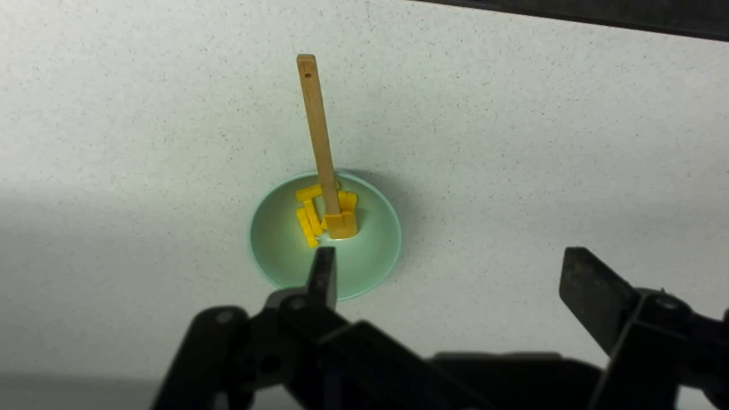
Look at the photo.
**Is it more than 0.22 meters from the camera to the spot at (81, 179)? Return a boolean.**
true

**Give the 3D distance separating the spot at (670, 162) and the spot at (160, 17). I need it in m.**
That's roughly 0.610 meters.

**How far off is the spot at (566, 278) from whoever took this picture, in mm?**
It's about 154 millimeters away.

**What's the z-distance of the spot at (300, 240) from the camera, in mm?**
Roughly 534 millimeters.

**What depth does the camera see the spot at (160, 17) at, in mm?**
Approximately 421 millimeters.

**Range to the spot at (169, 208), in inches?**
Maybe 20.6 inches.

